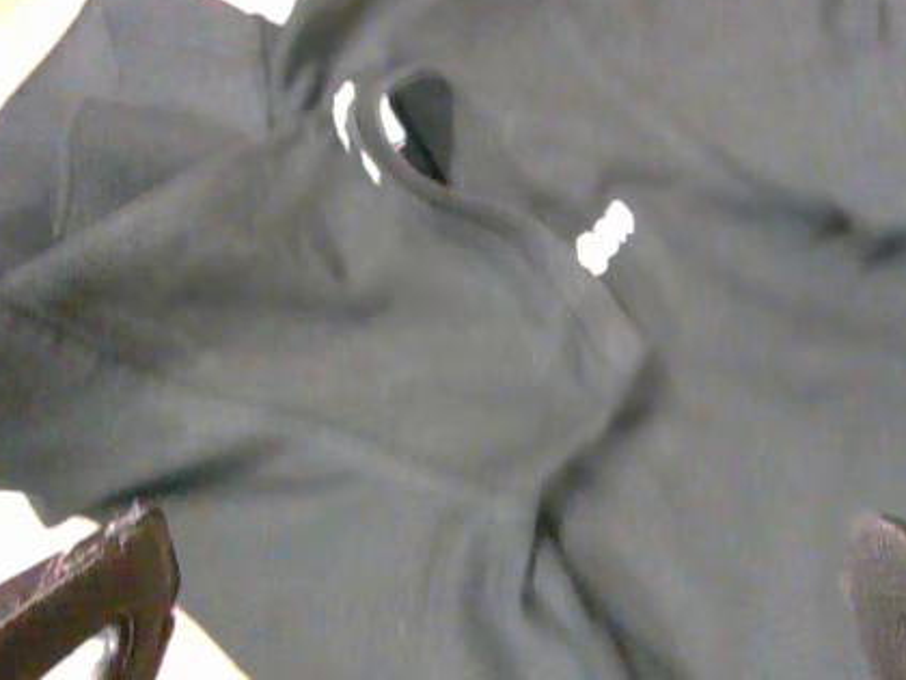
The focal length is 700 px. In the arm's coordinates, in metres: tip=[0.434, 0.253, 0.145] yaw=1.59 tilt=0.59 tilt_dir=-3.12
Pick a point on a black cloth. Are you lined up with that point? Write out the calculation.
Black cloth: pixel (512, 465)
Where the gripper would land: (528, 459)
Error right in the picture ≈ -0.006 m
Error up in the picture ≈ -0.002 m
Picture right, in the arm's axes = (cos(yaw), sin(yaw)) = (cos(1.59), sin(1.59)) = (-0.019, 1.000)
Picture up, in the arm's axes = (-sin(yaw), cos(yaw)) = (-1.000, -0.019)
Move = error right · picture right + error up · picture up = -0.006 · (-0.019, 1.000) + (-0.002) · (-1.000, -0.019) = (0.002, -0.006) m
New position = tip + move = (0.434, 0.253) + (0.002, -0.006) = (0.436, 0.247) m
Length of the move = √(0.002² + (-0.006)²) = 0.006 m
Lined up (within 0.02 m)? 0.006 < 0.02, so yes
